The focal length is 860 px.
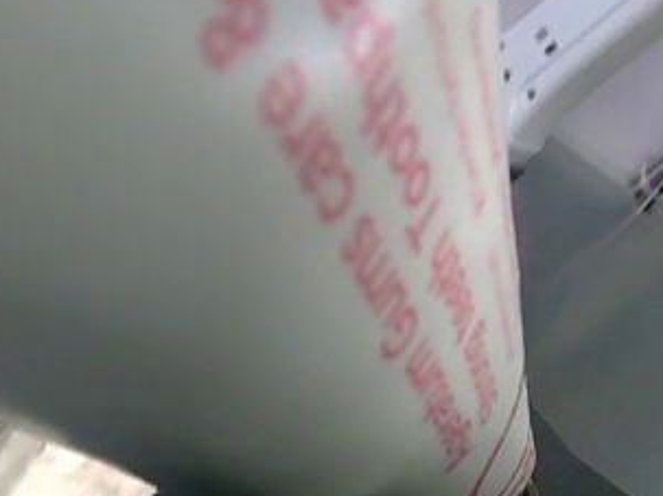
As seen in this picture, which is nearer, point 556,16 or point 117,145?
point 117,145

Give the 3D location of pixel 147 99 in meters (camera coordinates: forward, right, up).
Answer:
(0.045, -0.009, 0.007)

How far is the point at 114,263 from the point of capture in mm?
49

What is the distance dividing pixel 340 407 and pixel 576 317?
0.665 meters

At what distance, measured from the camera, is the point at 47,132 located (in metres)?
0.043

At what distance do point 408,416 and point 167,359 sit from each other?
0.080 feet

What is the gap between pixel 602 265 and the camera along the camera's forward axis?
0.756m

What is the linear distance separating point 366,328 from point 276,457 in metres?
0.014

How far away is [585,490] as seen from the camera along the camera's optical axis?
92mm

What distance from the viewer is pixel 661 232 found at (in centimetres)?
83.5

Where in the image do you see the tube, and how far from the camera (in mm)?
(134, 134), 45 mm

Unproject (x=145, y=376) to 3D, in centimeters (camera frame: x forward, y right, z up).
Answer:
(5.6, -1.2, -0.8)

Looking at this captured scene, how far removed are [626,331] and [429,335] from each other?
703 millimetres

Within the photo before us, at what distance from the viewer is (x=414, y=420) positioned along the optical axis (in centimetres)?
7.3

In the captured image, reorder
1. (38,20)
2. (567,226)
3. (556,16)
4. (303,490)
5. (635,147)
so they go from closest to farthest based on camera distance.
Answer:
1. (38,20)
2. (303,490)
3. (556,16)
4. (567,226)
5. (635,147)

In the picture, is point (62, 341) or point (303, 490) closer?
point (62, 341)

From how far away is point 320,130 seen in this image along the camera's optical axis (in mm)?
51

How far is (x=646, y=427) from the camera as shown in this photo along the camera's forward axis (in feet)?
2.191
